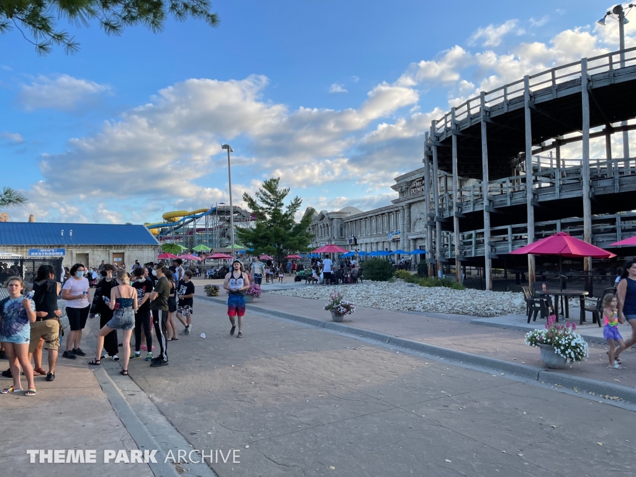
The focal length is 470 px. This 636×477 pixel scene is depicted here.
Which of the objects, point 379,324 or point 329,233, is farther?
point 329,233

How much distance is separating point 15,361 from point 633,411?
25.3ft

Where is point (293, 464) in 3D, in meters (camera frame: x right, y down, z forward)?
(-0.21, 1.98, 4.08)

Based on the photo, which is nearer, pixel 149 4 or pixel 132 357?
pixel 149 4

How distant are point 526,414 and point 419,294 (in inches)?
541

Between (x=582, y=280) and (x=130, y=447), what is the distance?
1965cm

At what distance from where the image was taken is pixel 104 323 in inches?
336

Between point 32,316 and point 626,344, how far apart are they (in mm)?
8475

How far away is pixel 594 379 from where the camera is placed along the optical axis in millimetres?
6438

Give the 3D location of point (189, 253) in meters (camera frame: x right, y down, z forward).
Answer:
(-18.81, 2.13, 68.00)

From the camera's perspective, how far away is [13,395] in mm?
5941

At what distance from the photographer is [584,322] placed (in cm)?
1136

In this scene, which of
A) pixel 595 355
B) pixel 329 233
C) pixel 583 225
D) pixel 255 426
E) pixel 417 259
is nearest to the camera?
pixel 255 426

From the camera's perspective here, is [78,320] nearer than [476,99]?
Yes

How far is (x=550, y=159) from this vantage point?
2889cm

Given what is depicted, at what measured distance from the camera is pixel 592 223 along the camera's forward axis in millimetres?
22625

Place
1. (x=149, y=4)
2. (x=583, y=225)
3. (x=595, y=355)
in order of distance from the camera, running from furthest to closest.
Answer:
(x=583, y=225)
(x=595, y=355)
(x=149, y=4)

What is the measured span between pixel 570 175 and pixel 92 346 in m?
25.7

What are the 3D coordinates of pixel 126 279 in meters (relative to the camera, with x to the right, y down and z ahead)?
(-3.12, 0.66, 7.59)

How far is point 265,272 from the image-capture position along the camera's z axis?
32.9 m

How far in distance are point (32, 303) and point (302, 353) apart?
4590mm

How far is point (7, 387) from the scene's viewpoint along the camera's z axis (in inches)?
249

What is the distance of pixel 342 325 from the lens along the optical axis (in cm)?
1178
